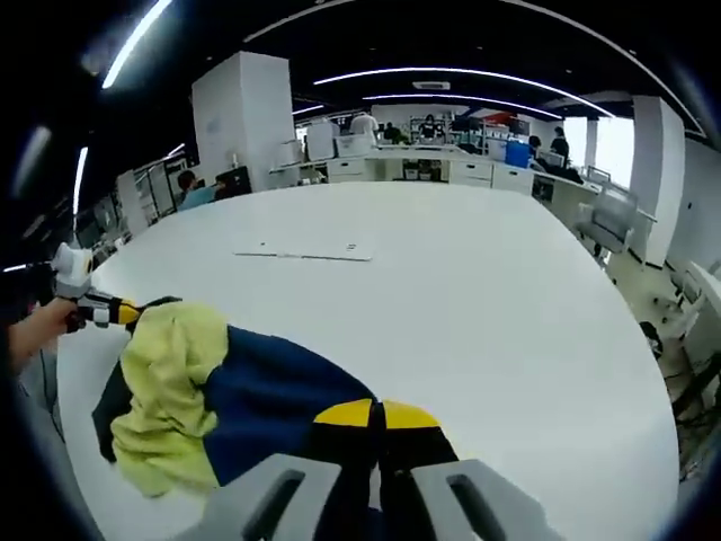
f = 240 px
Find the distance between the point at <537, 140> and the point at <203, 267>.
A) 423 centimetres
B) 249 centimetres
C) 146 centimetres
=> A
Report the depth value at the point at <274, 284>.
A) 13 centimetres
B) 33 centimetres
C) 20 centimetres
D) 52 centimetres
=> B
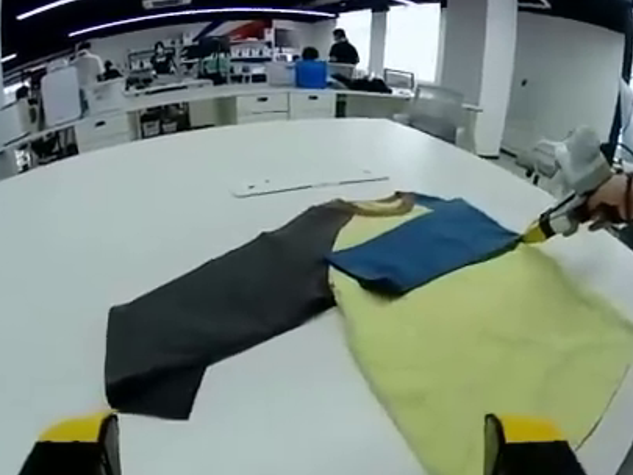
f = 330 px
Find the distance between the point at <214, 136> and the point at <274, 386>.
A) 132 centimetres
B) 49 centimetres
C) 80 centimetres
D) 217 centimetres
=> C
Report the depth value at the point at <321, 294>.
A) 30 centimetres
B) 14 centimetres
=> A
